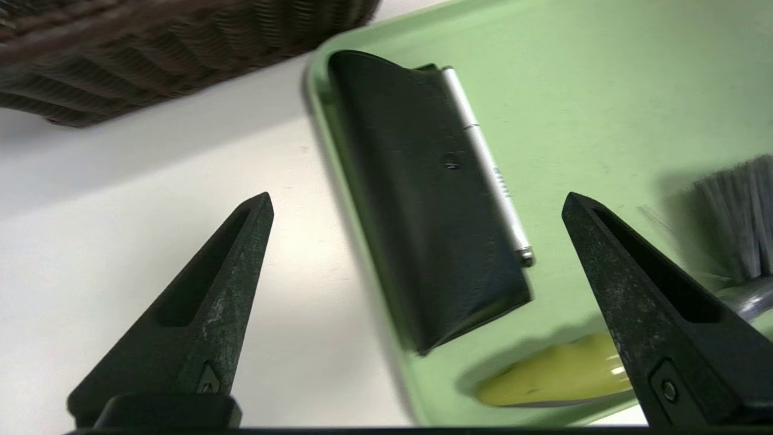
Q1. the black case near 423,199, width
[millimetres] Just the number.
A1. 77

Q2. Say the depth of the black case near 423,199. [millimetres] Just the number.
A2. 201

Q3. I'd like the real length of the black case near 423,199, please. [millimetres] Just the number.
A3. 169

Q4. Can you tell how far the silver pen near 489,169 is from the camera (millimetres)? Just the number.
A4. 230

